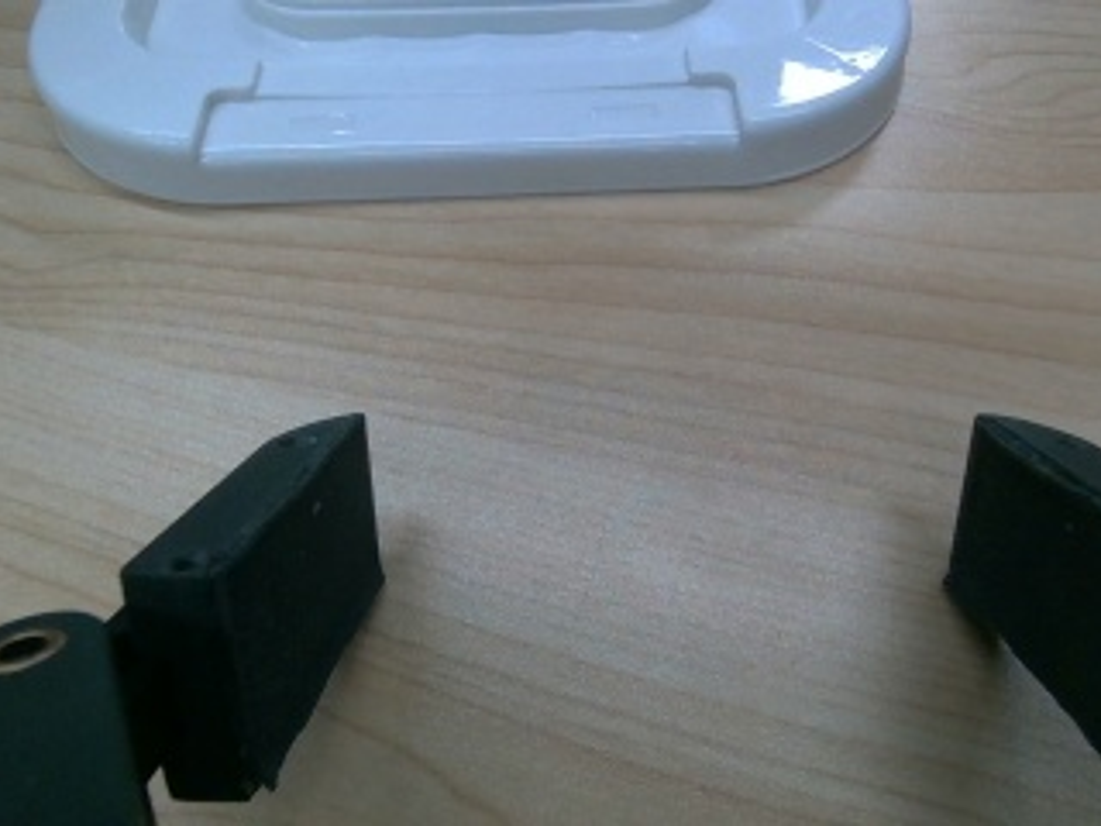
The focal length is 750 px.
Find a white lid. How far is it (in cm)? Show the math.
Location: (232, 101)
Edges: (46, 101), (892, 101)
Apparent size = 892 - 46 = 846 px
Real size: about 15.2 cm
Depth = focal length * real size / apparent size = 750 * 15.2 / 846 = 13.5 cm
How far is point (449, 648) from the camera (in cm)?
9.7
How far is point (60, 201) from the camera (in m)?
0.14
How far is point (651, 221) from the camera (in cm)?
13.3
